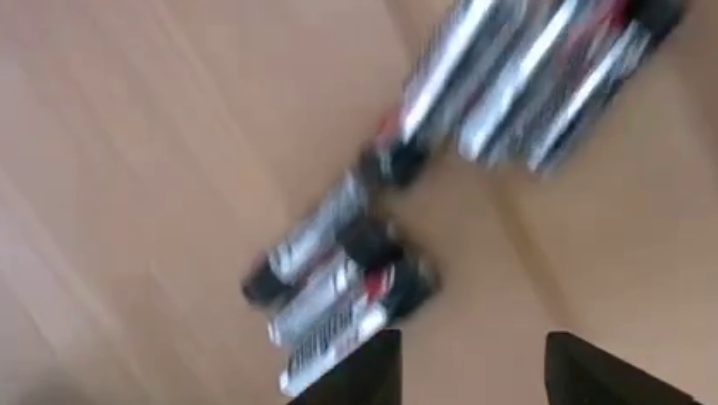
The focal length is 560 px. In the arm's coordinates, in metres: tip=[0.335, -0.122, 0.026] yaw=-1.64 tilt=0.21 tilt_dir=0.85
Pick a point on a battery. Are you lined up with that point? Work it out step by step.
Battery: pixel (371, 249)
Going straight down, the gripper lands at: (498, 305)
Offset right in the picture ≈ -0.029 m
Offset up in the picture ≈ 0.015 m
Picture right, in the arm's axes = (cos(yaw), sin(yaw)) = (cos(-1.64), sin(-1.64)) = (-0.069, -0.998)
Picture up, in the arm's axes = (-sin(yaw), cos(yaw)) = (0.998, -0.069)
Move = offset right * picture right + offset up * picture up = -0.029 * (-0.069, -0.998) + 0.015 * (0.998, -0.069) = (0.017, 0.028) m
New position = tip + move = (0.335, -0.122) + (0.017, 0.028) = (0.352, -0.094) m
Distance to move = sqrt(0.017^2 + 0.028^2) = 0.033 m
Lined up (within 0.02 m)? 0.033 >= 0.02, so no
